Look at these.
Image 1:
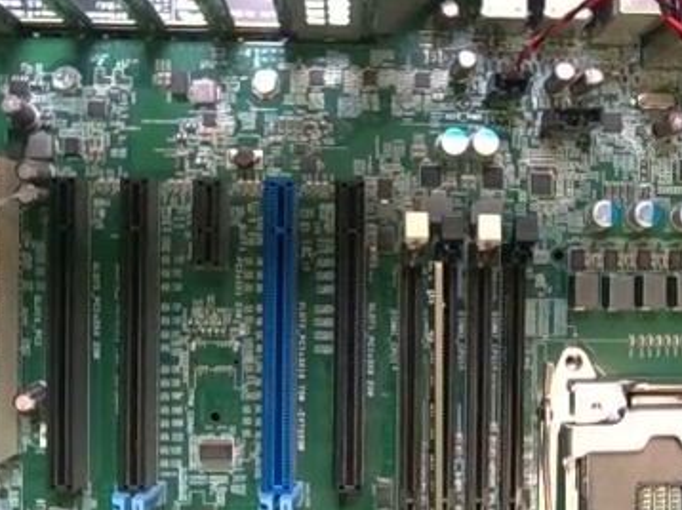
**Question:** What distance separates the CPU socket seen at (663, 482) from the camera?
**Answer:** 22.1 cm

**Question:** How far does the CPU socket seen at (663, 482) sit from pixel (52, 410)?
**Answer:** 18.3 cm

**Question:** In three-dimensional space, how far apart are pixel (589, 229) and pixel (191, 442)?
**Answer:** 13.6 cm

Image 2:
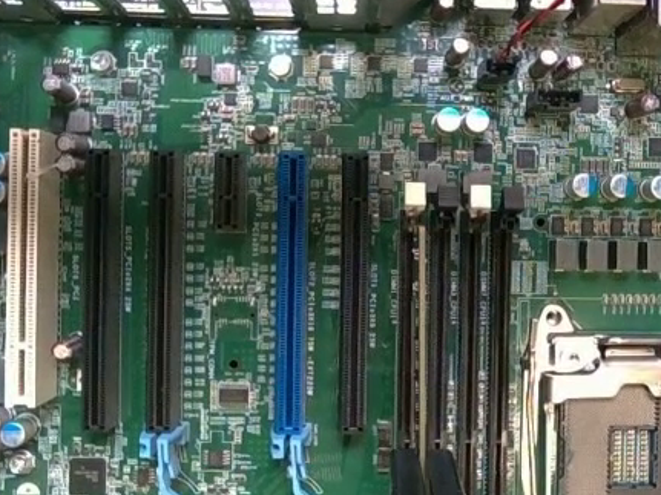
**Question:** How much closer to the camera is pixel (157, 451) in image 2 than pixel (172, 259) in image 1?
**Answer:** 3.4 cm

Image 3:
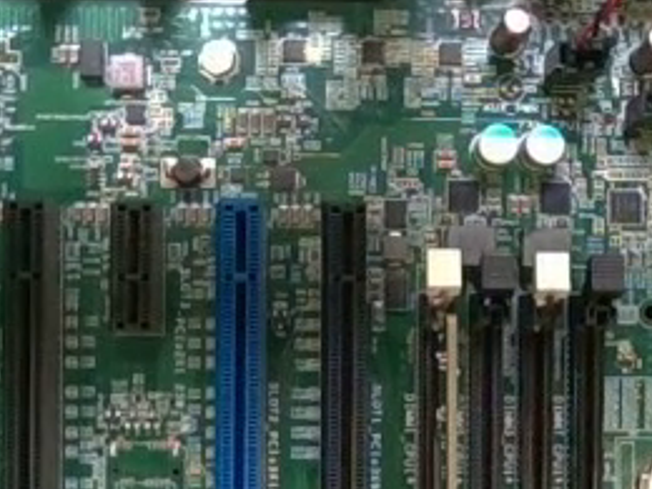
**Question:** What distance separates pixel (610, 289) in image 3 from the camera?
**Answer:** 18.2 cm

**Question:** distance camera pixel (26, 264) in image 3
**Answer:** 19.5 cm

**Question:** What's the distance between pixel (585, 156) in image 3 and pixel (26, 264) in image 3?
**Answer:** 11.4 cm

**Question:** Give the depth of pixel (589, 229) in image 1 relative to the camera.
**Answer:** 22.6 cm

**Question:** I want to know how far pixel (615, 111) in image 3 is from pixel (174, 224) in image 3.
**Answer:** 9.3 cm

